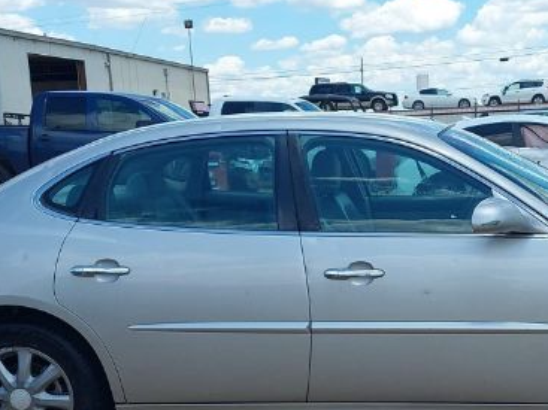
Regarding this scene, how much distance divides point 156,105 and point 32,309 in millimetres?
11849

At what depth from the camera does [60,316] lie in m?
4.49

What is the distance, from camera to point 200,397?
445 centimetres

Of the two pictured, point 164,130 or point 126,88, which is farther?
point 126,88

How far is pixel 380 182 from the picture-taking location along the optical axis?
4.45 m

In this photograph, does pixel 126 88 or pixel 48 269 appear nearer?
pixel 48 269

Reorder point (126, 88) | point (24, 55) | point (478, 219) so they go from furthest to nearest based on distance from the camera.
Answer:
point (126, 88)
point (24, 55)
point (478, 219)

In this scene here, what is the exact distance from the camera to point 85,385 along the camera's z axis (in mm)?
4530

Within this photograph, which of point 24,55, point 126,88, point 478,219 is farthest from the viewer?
point 126,88

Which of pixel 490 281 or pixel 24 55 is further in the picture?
pixel 24 55

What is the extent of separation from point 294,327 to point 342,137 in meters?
0.90

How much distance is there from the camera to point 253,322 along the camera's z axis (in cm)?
430

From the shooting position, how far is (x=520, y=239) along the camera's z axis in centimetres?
416

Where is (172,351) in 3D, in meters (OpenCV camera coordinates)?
(-0.44, 0.64, 4.39)

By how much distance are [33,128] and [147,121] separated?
1.73 metres

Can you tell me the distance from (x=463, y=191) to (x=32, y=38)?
33095 millimetres

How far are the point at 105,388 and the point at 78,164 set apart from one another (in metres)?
1.04

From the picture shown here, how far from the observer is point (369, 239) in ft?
14.1

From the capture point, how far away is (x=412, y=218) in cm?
435

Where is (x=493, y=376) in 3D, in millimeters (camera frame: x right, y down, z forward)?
(931, 727, 4138)

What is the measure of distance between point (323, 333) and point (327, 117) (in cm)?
108

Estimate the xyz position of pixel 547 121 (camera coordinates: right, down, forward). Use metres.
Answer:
(3.90, -1.21, 14.14)

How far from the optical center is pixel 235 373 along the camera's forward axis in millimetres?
4360
